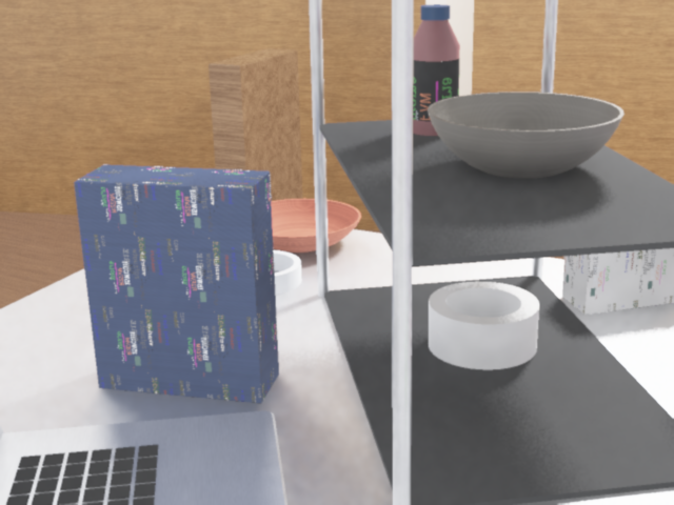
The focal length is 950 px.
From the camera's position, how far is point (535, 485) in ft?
2.432

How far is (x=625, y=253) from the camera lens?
104.1 centimetres

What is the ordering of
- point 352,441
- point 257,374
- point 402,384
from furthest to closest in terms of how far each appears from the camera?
point 257,374
point 352,441
point 402,384

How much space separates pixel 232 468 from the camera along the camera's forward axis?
76.0cm

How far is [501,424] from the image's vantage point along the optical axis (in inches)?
32.62

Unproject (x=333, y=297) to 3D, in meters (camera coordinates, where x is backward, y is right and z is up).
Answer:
(-1.105, -0.004, -0.052)

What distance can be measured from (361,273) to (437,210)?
0.447 meters

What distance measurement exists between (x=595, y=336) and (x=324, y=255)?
31.5 centimetres

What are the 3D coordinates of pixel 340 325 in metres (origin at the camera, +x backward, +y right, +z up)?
(-1.030, 0.004, -0.079)

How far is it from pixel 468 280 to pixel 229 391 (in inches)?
14.88

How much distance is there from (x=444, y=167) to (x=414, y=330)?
0.710 feet

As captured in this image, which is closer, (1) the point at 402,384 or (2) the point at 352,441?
(1) the point at 402,384

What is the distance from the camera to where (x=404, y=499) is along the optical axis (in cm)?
70.3

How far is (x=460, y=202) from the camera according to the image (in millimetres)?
768

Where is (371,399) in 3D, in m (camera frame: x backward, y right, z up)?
(-0.876, 0.031, -0.135)

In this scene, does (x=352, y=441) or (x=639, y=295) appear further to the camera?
(x=639, y=295)

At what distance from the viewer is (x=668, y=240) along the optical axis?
0.673 meters

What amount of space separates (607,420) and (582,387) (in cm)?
6.0

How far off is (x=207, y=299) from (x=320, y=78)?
0.306 meters

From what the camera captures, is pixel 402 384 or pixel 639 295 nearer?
pixel 402 384

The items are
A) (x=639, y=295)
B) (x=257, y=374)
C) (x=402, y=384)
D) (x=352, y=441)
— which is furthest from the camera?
(x=639, y=295)

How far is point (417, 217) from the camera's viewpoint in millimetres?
735

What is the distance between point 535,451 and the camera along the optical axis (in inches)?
30.96
